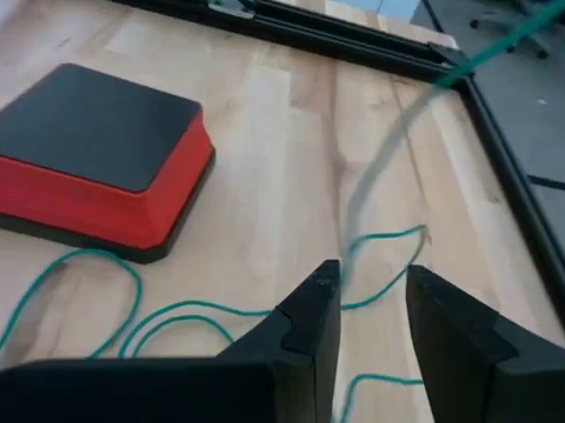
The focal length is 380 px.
Operator: Up or down, in the image from the gripper's camera, to point the fingers at the black frame rail near <265, 19>?
Robot: Up.
Operator: sideways offset the black frame rail near <265, 19> vs gripper
Roughly is fine. Write numbers in words.
Robot: Ninety-nine millimetres left.
